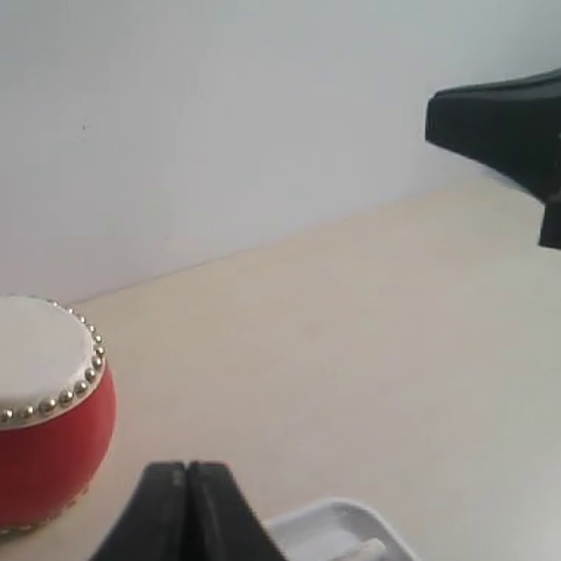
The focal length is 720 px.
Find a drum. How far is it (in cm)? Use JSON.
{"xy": [0, 409], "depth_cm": 40.5}
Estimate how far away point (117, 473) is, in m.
0.513
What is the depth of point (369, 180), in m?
0.865
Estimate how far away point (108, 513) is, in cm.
48.3
